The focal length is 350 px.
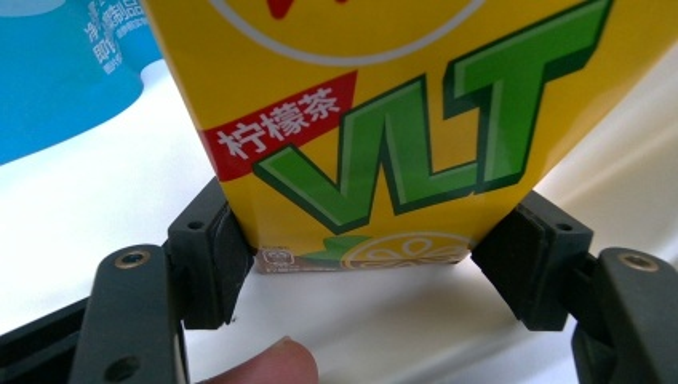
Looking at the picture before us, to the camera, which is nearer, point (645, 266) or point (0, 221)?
point (645, 266)

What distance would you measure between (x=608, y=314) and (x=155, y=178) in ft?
0.43

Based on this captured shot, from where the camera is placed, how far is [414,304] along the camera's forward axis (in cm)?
10.4

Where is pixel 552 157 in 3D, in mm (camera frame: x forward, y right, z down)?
(63, 39, -6)

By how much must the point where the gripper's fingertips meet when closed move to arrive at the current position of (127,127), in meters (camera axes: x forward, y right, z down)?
(0.023, -0.093, -0.027)

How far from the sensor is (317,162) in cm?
6.1

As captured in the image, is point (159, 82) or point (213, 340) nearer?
point (213, 340)

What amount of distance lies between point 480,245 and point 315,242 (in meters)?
0.04

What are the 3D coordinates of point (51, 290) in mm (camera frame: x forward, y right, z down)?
(102, -85, 29)

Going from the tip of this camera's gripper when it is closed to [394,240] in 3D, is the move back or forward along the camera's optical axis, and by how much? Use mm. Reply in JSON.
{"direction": "back", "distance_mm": 28}

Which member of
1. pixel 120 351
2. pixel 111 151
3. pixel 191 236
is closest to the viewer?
pixel 120 351

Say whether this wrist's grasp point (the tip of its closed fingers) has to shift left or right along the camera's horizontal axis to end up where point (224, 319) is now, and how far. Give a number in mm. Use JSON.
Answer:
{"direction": "left", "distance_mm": 36}

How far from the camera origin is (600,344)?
6.4 cm

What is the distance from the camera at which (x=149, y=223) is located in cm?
11.5

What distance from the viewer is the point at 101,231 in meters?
0.11

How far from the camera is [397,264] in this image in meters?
0.11

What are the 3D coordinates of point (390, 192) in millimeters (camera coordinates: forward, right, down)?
(69, 10, 0)

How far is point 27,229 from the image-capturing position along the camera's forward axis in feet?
0.37

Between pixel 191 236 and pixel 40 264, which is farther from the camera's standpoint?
pixel 40 264

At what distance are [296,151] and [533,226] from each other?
0.05 metres

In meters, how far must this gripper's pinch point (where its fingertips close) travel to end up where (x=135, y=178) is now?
0.08

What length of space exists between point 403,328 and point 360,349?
0.01 meters

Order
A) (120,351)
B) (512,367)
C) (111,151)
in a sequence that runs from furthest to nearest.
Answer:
1. (111,151)
2. (512,367)
3. (120,351)

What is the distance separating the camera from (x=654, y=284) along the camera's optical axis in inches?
2.42

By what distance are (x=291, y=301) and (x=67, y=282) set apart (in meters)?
0.07

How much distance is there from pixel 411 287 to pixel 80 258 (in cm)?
10.4

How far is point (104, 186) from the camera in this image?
12.1 centimetres
